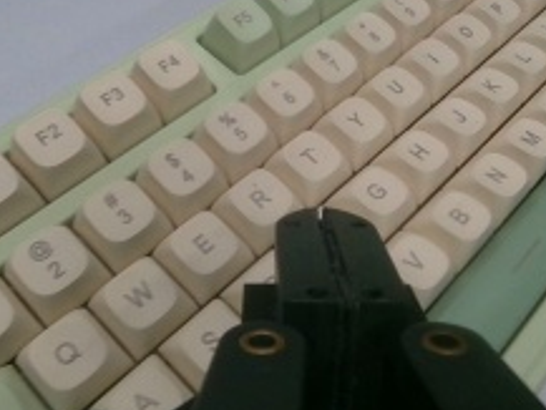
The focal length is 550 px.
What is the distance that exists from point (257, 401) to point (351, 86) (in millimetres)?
119

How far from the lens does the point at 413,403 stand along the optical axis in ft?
0.21

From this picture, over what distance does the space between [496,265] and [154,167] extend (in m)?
0.09

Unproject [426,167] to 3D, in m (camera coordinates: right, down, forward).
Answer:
(0.041, -0.010, 0.147)

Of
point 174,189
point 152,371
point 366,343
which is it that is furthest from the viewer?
point 174,189

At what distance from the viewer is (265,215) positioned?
135 mm

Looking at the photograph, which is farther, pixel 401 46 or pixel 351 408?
pixel 401 46

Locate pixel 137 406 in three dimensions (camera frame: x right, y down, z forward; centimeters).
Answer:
(-2.7, 4.0, 10.7)

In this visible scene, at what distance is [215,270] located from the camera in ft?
0.41

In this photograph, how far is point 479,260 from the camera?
5.40 inches

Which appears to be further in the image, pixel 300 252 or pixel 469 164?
pixel 469 164

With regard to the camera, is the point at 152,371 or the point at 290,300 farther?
the point at 152,371

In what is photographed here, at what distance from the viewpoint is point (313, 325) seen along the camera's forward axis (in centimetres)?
7.6

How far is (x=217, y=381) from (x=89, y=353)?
5.8 centimetres

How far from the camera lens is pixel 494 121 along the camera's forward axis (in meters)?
0.16

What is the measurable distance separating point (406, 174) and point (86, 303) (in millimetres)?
87

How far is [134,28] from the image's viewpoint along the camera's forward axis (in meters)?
0.22

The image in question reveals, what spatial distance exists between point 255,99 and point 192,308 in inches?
2.39

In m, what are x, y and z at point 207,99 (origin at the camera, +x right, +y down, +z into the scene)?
(-0.019, -0.030, 0.157)

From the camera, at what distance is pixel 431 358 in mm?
66

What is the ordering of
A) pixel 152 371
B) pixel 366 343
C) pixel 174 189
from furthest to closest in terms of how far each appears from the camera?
pixel 174 189
pixel 152 371
pixel 366 343

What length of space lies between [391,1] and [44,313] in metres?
0.14

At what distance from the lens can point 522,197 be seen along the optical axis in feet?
0.49
